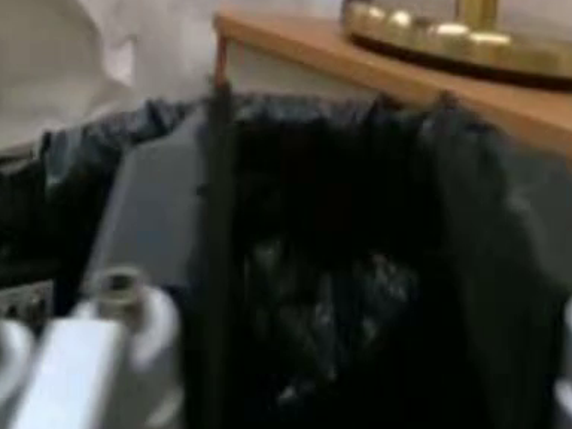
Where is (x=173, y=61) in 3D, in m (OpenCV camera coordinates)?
(-0.116, -0.119, 0.740)

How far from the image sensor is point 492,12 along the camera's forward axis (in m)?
0.599

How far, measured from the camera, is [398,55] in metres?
0.574

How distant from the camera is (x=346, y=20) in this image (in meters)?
0.617

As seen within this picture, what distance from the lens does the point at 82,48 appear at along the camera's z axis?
59.0 centimetres

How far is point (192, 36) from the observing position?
2.495 ft

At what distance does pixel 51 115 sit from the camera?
60.1 cm

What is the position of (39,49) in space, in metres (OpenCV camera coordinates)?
(-0.200, -0.101, 0.581)

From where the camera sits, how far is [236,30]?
0.643 m

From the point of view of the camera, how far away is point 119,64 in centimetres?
59.0

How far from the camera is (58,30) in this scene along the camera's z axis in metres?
0.579

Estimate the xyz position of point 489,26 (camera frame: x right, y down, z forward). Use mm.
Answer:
(164, -115, 582)
